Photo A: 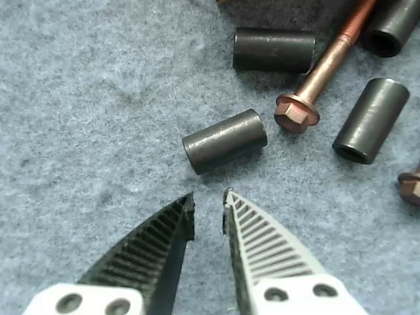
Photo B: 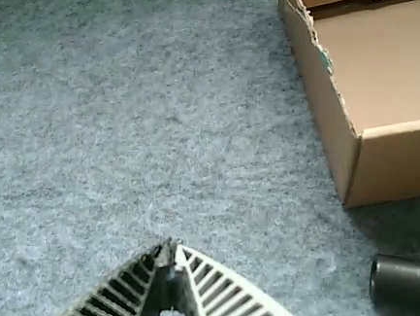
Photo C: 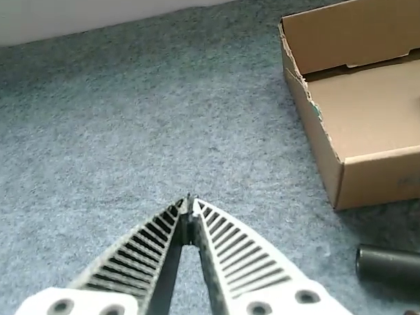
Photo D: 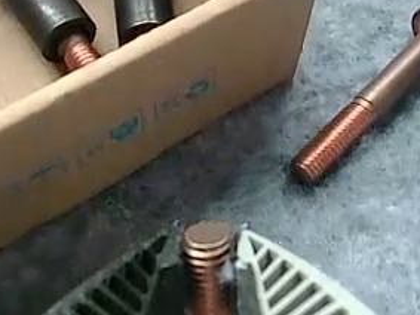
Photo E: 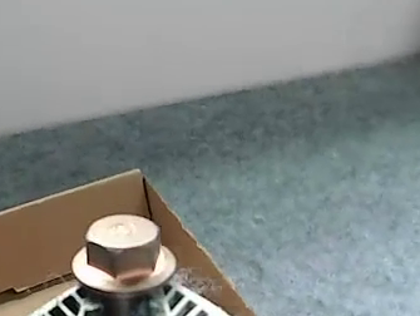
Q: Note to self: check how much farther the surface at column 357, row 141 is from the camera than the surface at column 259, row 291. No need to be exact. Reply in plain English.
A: Roughly 0.15 m.
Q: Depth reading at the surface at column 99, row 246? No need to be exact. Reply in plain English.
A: It's about 0.11 m away.
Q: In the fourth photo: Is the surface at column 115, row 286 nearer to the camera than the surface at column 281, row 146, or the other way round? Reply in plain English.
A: Going with the surface at column 115, row 286.
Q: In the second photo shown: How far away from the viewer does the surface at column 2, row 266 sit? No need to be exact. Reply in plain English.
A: It's about 0.21 m away.
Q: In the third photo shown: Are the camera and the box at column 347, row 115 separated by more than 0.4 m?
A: no
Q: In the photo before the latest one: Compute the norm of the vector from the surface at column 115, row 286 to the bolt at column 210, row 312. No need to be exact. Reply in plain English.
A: The distance is about 0.02 m.
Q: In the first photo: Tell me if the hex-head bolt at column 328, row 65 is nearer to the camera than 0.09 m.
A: no
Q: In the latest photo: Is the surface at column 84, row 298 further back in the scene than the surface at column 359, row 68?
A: no
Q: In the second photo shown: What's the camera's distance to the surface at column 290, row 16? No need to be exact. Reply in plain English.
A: The depth is 0.24 m.
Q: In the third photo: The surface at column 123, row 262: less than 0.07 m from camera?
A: no
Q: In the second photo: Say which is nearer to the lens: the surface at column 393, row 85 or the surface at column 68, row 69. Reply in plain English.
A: Looks like the surface at column 393, row 85.
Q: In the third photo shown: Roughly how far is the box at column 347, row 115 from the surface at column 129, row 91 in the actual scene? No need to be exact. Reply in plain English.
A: It's about 0.22 m.
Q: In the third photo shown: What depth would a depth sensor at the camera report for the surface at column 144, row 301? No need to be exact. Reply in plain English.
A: Roughly 0.08 m.
